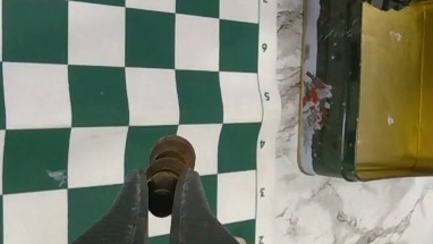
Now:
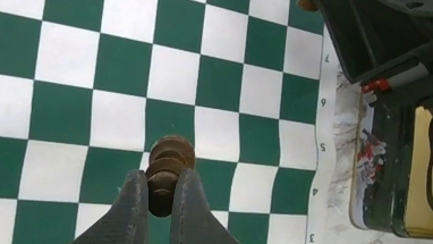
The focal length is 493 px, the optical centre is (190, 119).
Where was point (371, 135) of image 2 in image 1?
[315, 78]
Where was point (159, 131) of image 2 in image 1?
[87, 101]
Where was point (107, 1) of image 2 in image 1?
out of view
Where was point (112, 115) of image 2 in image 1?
[29, 89]
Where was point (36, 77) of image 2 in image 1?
out of view
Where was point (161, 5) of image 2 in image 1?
out of view
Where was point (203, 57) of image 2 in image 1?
[129, 10]
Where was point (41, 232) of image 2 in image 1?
out of view
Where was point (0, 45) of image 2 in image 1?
out of view
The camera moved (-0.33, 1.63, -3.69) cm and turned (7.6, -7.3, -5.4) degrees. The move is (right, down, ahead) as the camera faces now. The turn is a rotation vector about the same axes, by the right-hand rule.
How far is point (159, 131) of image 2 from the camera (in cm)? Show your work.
In image 1: (87, 101)
Lens distortion: small
Corrected for the turn = (87, 101) rotated by (-7.6, 7.3, 5.4) degrees = (150, 160)
Shift in y = 160 − 131 = 29 px
Pixels from centre = 160 − 119 = 41 px
Depth = (focal length × move down − pixels from centre × move ahead) / shift = (493 × 1.63 − 41 × (-3.69)) / 29 = (803.59 − (-151.29)) / 29 = 954.88 / 29 = 32.9 cm
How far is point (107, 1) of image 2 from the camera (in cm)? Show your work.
In image 1: out of view, so can't triangulate
Depth ≈ 32.0 cm
